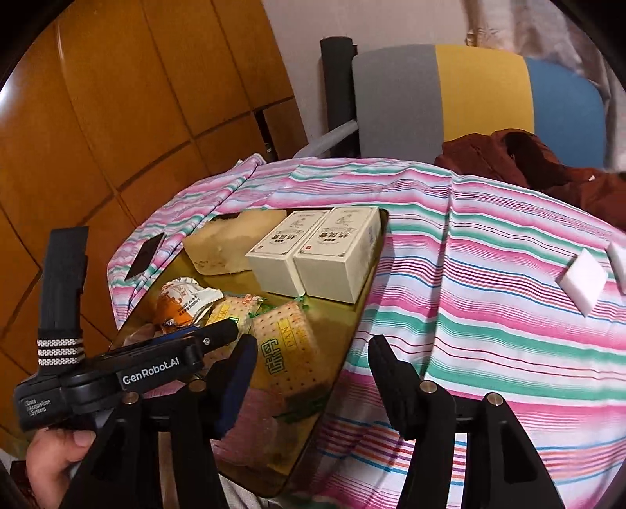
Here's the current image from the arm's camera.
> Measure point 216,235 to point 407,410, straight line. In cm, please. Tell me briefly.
As the crow flies, point 216,235 to point 407,410 is 28.0 cm.
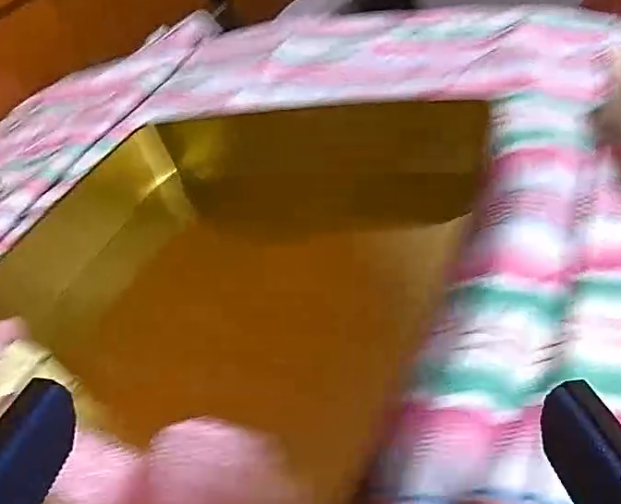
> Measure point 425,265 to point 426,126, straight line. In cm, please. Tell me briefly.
As the crow flies, point 425,265 to point 426,126 is 8.7 cm.
